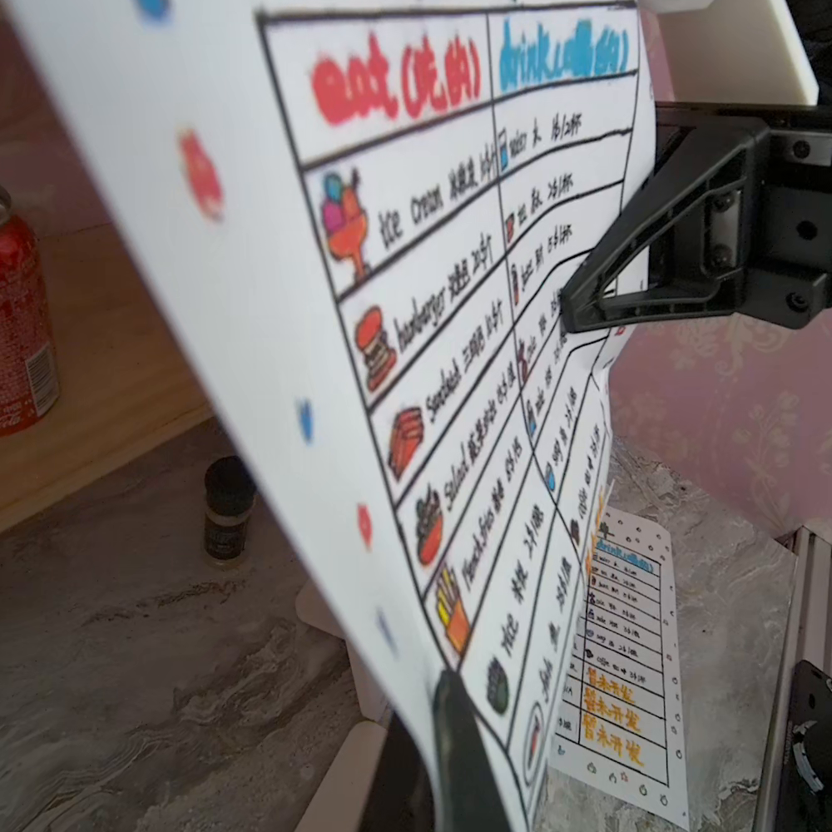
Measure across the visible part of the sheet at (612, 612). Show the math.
Actual size ≈ 28.6 cm
Endpoints: (609, 508), (620, 798)
Size in the image = √((620 - 609)² + (798 - 508)²) = 290 px
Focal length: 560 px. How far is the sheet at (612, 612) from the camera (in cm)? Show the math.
Distance = focal length × actual size / size in the image = 560 × 28.6 / 290 = 55.2 cm
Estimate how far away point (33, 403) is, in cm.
29.3
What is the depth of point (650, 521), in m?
0.697
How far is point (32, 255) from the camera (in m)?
0.259
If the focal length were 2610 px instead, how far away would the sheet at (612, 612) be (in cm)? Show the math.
Distance = focal length × actual size / size in the image = 2610 × 28.6 / 290 = 257.4 cm
